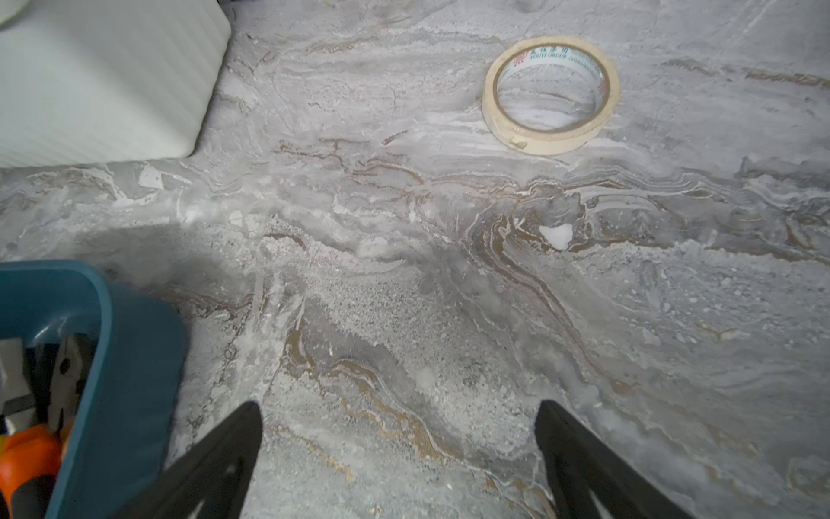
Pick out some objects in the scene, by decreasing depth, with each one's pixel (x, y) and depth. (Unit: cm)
- masking tape roll: [586, 59]; 23.4 cm
- blue plastic bin: [118, 442]; 16.0 cm

